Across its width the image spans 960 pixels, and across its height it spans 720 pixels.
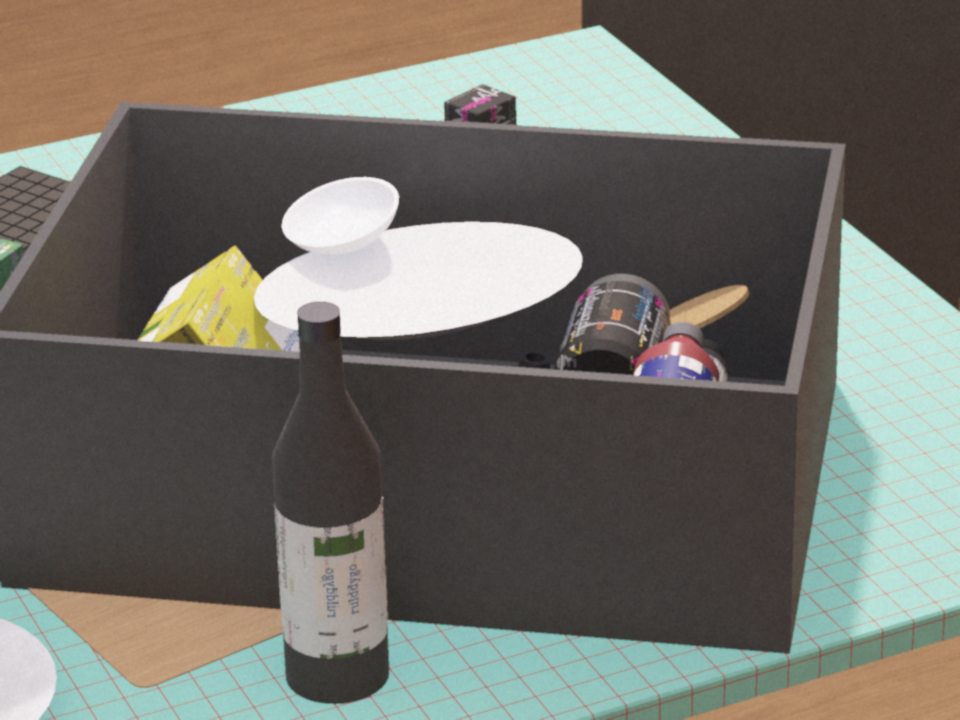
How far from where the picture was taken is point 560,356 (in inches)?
98.68

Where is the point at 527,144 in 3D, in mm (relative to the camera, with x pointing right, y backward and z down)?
(39, -2685, -175)

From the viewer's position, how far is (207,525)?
244.9 centimetres

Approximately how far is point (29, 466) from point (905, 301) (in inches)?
32.69

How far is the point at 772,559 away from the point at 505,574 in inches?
7.79

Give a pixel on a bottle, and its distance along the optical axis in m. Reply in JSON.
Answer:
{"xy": [329, 528], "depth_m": 2.297}

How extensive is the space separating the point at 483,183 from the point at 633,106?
0.55 meters

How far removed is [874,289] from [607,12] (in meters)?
1.17

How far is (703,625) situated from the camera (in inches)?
95.04

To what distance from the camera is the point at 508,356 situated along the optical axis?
9.144 ft

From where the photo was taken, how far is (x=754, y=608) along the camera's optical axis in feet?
7.87

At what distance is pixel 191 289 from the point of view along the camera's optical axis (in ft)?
8.37

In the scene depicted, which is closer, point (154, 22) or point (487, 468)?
point (487, 468)

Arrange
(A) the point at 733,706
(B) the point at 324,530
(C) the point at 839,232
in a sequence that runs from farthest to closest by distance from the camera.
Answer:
1. (A) the point at 733,706
2. (C) the point at 839,232
3. (B) the point at 324,530

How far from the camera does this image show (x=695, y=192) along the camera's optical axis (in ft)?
8.79

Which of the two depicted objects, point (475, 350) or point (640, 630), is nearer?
point (640, 630)

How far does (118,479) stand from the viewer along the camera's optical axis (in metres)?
2.44

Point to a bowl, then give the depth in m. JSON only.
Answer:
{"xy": [341, 215], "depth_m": 2.680}

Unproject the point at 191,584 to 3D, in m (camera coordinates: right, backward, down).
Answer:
(-0.216, -2.478, 0.168)
